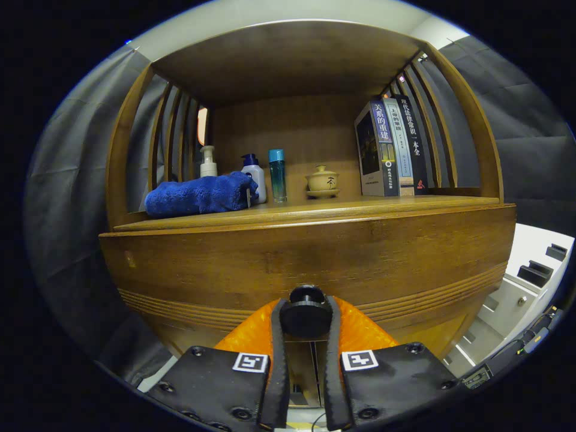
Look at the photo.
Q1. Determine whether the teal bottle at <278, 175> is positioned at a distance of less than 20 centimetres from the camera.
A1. no

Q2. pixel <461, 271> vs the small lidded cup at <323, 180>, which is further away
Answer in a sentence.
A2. Of pixel <461, 271> and the small lidded cup at <323, 180>, the one farther from the camera is the small lidded cup at <323, 180>.

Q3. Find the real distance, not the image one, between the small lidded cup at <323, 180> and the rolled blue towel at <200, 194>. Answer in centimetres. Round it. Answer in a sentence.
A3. The distance separating the small lidded cup at <323, 180> and the rolled blue towel at <200, 194> is roughly 30 centimetres.

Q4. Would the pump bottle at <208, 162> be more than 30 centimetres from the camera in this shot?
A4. yes

